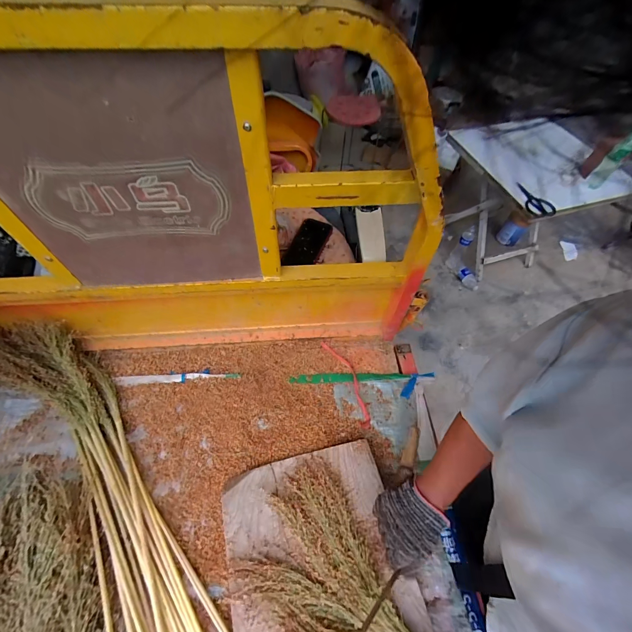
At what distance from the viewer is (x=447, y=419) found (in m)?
1.238

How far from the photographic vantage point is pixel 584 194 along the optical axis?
1.227 metres

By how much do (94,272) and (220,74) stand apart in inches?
15.88

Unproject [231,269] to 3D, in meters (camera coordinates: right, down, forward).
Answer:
(-0.154, -0.084, 0.562)

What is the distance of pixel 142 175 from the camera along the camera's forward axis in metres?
0.406

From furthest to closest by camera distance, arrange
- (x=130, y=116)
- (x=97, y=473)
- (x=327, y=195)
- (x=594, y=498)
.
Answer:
(x=97, y=473)
(x=327, y=195)
(x=130, y=116)
(x=594, y=498)

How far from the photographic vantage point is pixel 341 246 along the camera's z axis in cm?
76.9

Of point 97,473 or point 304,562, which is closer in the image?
point 304,562

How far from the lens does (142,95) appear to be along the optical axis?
1.075 feet

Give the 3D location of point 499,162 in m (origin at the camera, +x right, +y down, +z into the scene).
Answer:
(0.790, -0.658, 1.329)

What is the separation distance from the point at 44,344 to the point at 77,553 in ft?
1.400

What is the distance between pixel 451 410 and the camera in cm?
125.7

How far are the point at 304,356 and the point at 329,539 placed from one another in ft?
1.254

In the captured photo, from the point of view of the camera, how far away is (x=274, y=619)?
0.485 m

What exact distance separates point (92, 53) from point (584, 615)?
60.8 cm

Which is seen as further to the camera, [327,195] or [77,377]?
[77,377]

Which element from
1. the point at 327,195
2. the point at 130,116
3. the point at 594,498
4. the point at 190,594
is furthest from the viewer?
the point at 190,594

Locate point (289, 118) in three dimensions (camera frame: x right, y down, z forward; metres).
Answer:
(-0.090, -0.673, 1.056)

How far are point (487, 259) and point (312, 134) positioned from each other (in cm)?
105.9

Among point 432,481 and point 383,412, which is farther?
point 383,412

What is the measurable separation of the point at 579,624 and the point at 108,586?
657 mm

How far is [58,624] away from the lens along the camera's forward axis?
462mm

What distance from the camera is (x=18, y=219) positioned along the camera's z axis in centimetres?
44.4
